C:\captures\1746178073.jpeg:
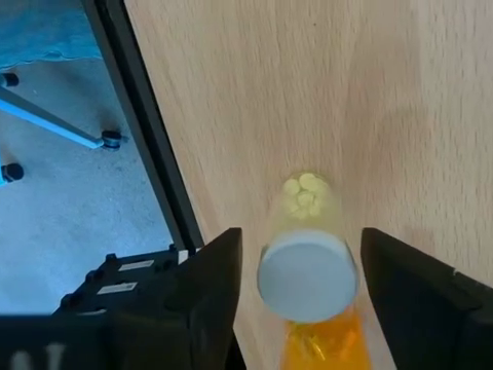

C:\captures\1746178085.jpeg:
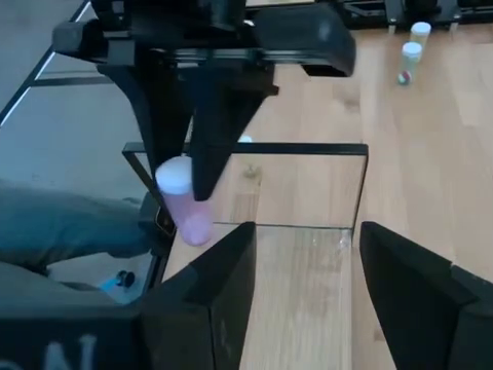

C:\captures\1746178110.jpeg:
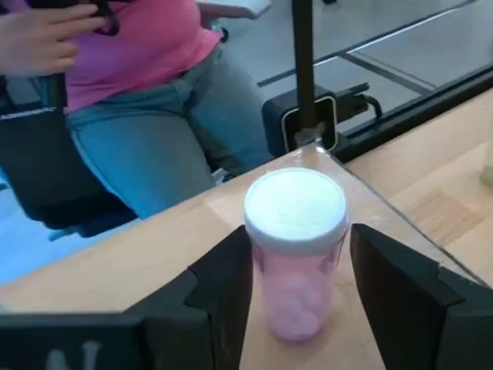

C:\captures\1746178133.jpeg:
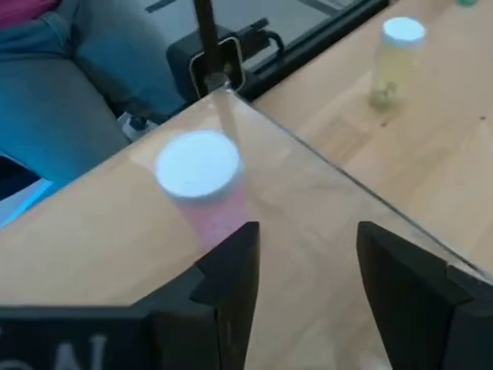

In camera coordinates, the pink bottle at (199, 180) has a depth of 10.6 centimeters.
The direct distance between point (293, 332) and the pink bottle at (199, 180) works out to 7.3 centimeters.
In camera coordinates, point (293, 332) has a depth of 13.1 centimeters.
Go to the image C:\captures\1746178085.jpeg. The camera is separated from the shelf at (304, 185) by 44.6 centimeters.
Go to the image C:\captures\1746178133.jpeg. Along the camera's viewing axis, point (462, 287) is 6.2 centimeters out.
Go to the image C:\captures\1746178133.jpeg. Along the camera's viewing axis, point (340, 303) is 13.5 centimeters out.
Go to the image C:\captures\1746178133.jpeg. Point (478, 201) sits 19.9 centimeters from the camera.
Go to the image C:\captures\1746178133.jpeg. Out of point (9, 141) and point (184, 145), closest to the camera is point (184, 145).
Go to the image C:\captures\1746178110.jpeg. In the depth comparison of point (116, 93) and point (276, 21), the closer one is point (116, 93).
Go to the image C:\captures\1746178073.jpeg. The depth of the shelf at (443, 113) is 11.7 centimeters.
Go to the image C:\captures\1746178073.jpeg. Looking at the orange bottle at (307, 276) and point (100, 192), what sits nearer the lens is the orange bottle at (307, 276).
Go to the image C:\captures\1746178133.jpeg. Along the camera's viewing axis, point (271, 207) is 16.4 centimeters out.
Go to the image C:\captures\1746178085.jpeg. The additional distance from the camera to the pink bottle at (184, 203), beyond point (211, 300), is 14.6 centimeters.
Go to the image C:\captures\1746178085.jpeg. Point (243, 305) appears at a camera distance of 8.8 centimeters.
